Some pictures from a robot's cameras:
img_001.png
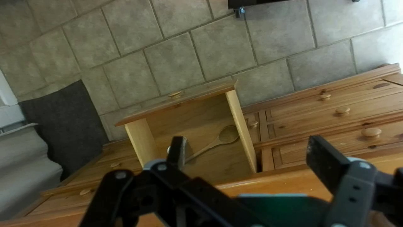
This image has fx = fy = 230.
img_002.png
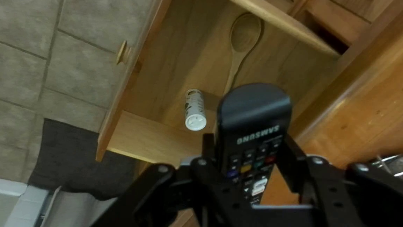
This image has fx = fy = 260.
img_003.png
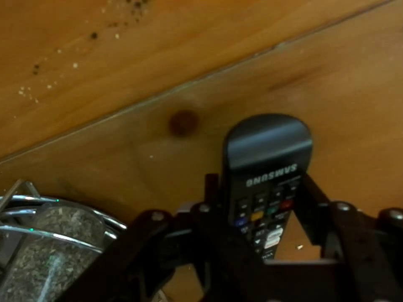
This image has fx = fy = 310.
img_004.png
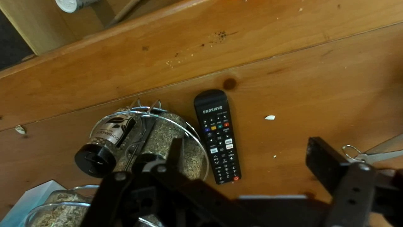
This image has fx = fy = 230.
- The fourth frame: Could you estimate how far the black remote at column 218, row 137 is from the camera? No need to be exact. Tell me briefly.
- Estimated at 1 ft.
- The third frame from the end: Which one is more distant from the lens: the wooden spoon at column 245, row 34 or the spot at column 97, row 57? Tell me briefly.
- My answer is the spot at column 97, row 57.
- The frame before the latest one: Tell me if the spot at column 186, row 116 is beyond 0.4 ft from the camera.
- yes
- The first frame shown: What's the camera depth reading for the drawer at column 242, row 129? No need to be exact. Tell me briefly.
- Maybe 2 ft.
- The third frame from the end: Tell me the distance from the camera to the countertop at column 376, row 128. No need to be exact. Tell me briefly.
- About 1 ft.
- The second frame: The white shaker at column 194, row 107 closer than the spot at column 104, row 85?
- yes
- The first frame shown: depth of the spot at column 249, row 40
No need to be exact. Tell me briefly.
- Somewhere near 4 ft.
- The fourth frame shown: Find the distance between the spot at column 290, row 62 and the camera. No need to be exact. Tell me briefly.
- Its depth is about 1 ft.
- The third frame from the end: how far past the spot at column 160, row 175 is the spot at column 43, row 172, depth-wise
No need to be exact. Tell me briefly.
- 5 ft behind.
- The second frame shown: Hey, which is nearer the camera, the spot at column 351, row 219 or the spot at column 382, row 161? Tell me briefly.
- Pretty sure it's the spot at column 351, row 219.
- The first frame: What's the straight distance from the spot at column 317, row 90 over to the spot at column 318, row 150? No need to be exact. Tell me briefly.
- ~4 ft
